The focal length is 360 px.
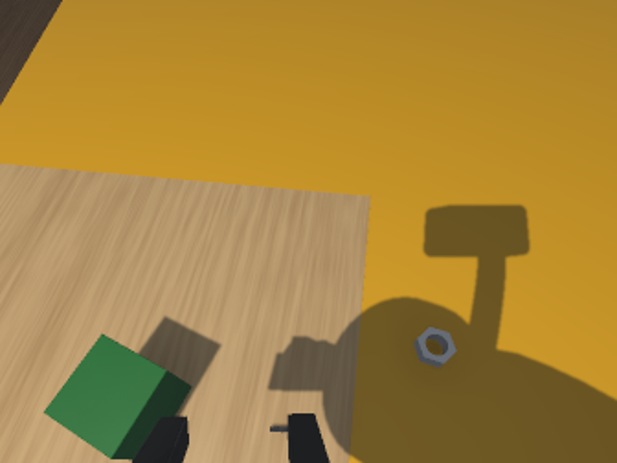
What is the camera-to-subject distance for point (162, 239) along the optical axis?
0.270m

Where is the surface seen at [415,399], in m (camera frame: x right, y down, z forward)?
(0.061, 0.097, 0.207)

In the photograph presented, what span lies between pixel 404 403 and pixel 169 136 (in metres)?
0.289

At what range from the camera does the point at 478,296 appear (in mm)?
243

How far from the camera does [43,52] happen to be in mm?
418

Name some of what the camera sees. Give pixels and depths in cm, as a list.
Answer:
- nut (441, 340): 22.2 cm
- block (116, 399): 16.6 cm

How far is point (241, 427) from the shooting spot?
19.8 cm

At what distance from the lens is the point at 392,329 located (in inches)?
9.08

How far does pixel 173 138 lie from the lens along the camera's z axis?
0.332 meters

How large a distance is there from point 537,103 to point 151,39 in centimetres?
40.2

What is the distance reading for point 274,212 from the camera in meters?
0.283

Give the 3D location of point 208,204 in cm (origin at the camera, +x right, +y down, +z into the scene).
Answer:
(-8.1, -2.0, 28.8)

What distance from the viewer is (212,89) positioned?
37.0cm

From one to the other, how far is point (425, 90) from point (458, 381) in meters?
0.260

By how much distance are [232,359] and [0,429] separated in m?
0.144
